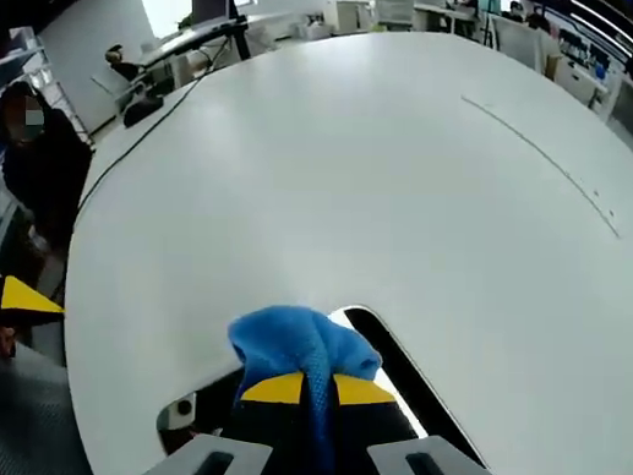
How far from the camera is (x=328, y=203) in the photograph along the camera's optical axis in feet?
0.652

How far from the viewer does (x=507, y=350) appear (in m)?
0.119

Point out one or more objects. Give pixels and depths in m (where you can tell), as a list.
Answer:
- blue cloth (298,342): 0.113 m
- seated person (42,156)
- mirror (396,370)

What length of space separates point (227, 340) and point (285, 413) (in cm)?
8.9

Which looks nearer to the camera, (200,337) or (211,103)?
(200,337)

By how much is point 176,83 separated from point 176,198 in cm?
192.4

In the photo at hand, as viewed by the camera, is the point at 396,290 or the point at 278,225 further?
the point at 278,225

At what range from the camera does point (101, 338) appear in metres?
0.151

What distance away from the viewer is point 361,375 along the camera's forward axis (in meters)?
0.110

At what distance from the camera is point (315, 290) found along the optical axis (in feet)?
0.522

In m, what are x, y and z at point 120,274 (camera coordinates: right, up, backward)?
(-0.179, -0.030, -0.186)

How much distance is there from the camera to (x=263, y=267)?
0.173 m

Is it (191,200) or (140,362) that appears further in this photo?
(191,200)

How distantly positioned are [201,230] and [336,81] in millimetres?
301

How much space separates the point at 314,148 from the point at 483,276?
0.185 m

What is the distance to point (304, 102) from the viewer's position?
12.14 inches

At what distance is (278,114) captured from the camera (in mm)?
296

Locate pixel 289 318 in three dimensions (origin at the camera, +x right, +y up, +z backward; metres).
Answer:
(-0.013, -0.040, -0.123)
